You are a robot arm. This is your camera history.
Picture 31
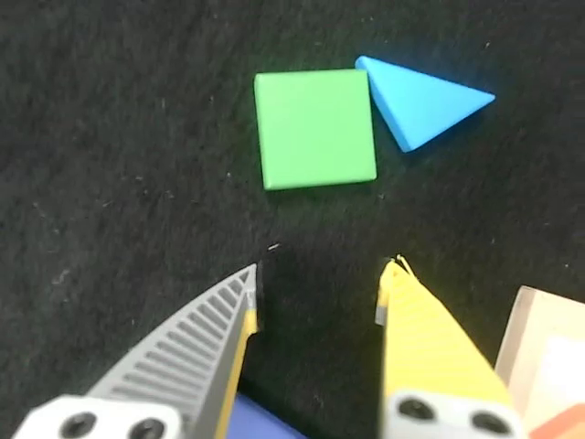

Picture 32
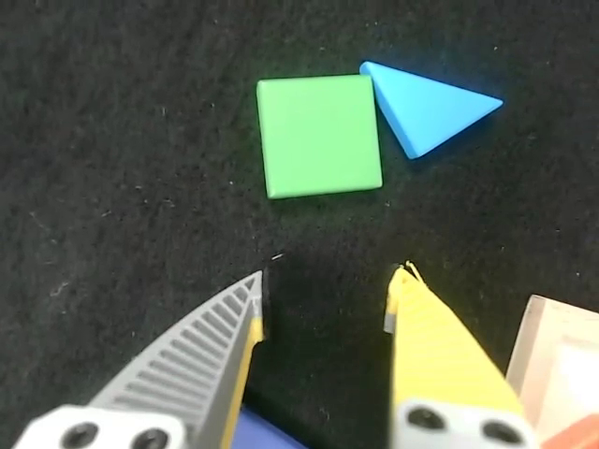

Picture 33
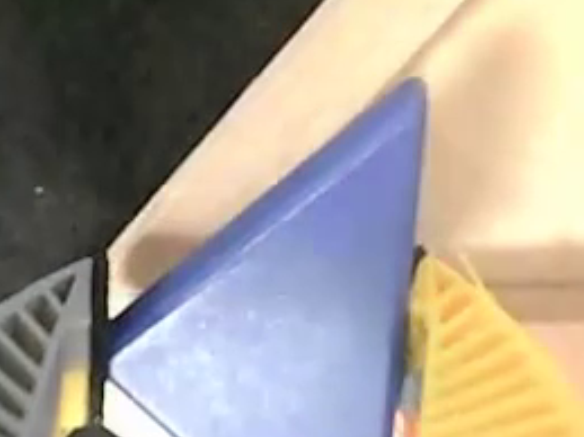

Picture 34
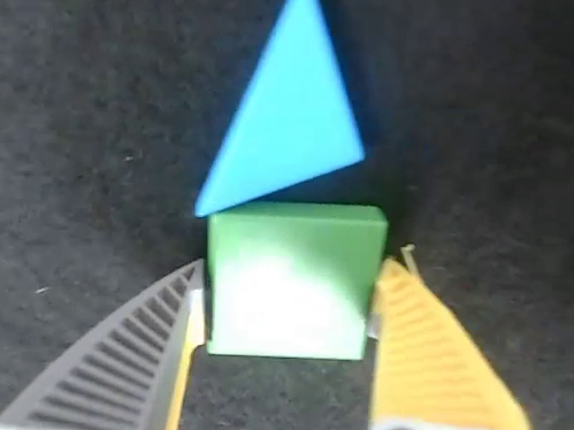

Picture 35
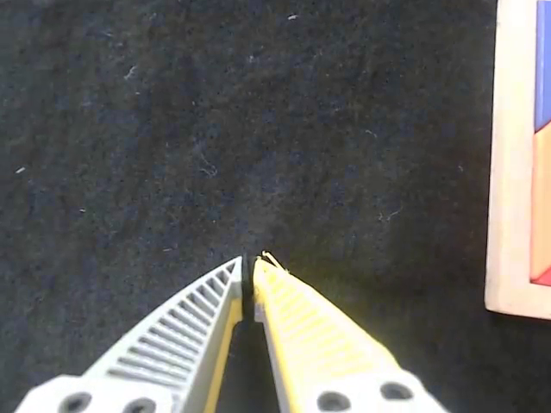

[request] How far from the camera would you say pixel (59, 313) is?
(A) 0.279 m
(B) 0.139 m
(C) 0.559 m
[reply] B
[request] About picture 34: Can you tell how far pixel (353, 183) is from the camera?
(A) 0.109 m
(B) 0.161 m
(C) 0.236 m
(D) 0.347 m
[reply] A
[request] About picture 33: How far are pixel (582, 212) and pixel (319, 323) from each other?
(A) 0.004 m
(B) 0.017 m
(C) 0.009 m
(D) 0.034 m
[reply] D
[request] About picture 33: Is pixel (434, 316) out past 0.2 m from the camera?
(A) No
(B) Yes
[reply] A
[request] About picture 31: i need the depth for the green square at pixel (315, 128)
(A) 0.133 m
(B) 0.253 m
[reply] A
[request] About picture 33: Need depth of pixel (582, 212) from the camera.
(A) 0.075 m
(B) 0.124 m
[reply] B
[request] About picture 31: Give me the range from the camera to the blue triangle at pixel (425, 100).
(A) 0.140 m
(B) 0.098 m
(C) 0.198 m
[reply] A
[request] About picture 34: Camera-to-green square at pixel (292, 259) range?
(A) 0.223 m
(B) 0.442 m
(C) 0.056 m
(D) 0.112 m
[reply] D
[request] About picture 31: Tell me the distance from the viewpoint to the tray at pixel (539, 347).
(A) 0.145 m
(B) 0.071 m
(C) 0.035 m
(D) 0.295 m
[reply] A
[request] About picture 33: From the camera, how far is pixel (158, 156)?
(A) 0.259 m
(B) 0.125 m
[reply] B
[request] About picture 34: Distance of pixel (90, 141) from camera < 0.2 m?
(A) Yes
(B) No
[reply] A
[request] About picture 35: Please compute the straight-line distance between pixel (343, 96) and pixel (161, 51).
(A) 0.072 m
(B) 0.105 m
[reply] A
